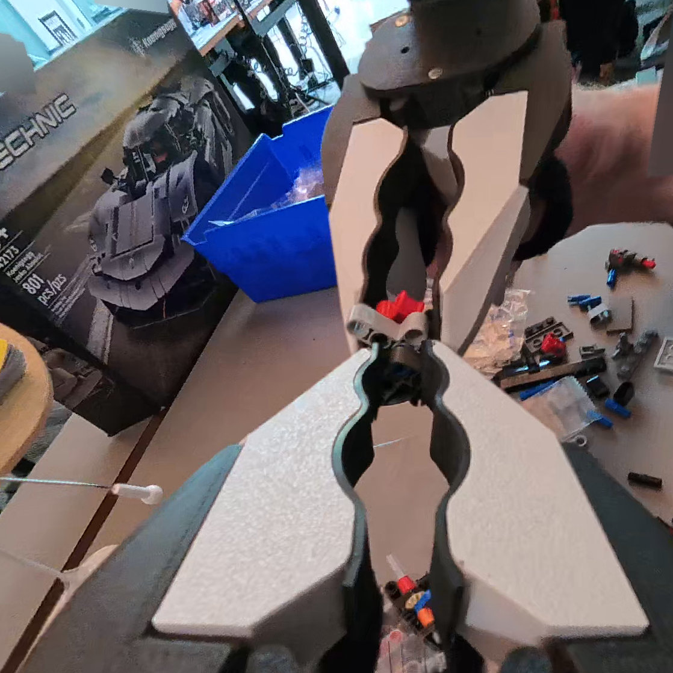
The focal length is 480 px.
is the surface at (320,342) closer than 26 centimetres to the camera
(Y/N) N
what depth is the surface at (400,468) at
Use cm. Reply in plain English. Maybe 32.1 centimetres.
At what distance from the camera does the surface at (657,276) appear? Use cm. Reply in plain English. Looks like 32.2 centimetres.
What distance is the surface at (106,264) from the camera at? Use cm. Reply in plain English. Around 50.7 centimetres.
I want to know how far the surface at (114,631) is from the camera. Use cm. Reply in plain English. Roughly 6.2 centimetres from the viewpoint.
Give me the range from the camera to the surface at (495,643). Use cm. Reply in plain English. Approximately 6.0 centimetres.
Camera distance of the surface at (522,133)? Use cm. Reply in plain English. 16.2 centimetres or so.
